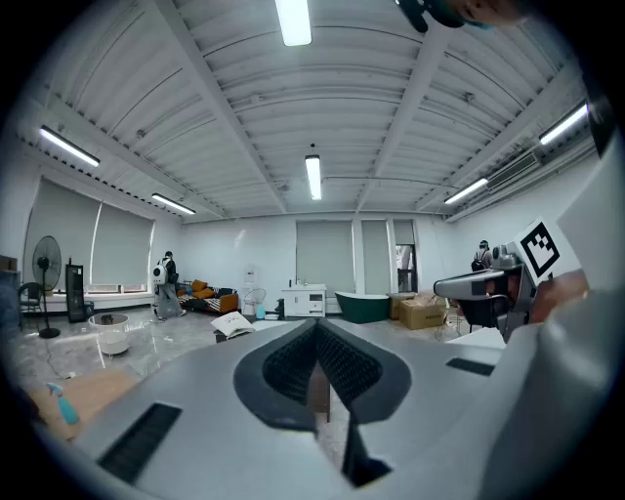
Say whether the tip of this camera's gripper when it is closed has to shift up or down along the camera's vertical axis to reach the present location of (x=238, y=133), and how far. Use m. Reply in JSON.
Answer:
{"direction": "up", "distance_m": 1.387}

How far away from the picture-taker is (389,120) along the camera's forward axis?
1.313 metres

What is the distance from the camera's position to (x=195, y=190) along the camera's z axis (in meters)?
2.616

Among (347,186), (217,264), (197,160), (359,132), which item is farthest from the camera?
(217,264)

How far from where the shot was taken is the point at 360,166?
88.37 inches

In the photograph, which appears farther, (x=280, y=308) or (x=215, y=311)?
(x=215, y=311)

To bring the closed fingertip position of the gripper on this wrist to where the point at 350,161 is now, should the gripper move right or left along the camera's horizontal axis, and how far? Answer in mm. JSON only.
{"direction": "right", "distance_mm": 576}

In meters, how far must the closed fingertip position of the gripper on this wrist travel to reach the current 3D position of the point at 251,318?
1.340

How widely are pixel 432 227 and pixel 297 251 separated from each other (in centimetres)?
399.7

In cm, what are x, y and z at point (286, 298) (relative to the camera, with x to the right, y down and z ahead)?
(-60.4, 109.9, 313.3)

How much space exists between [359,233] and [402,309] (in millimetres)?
2092

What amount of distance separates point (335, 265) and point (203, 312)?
3.715 metres

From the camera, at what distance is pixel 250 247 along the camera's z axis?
3869 millimetres

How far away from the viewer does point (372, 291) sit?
3640mm

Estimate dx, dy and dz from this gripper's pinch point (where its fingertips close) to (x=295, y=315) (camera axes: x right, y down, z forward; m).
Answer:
(-0.418, 1.436, 2.967)

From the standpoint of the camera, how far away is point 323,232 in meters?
3.955

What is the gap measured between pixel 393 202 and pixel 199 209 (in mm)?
5430

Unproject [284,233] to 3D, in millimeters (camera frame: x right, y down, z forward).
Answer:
(-787, -402, 3897)

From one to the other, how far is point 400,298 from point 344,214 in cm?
252.6

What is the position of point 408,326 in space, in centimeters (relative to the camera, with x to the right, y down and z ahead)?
(179.9, 148.3, 232.3)

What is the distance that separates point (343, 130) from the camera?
5.060 feet

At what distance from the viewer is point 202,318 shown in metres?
2.723

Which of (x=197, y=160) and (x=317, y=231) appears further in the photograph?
(x=317, y=231)

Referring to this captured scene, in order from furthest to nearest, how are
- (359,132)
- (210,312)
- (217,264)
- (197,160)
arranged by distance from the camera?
1. (217,264)
2. (210,312)
3. (197,160)
4. (359,132)

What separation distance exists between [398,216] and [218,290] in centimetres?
552.6

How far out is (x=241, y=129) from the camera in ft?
4.483

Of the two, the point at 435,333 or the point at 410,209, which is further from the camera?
the point at 410,209
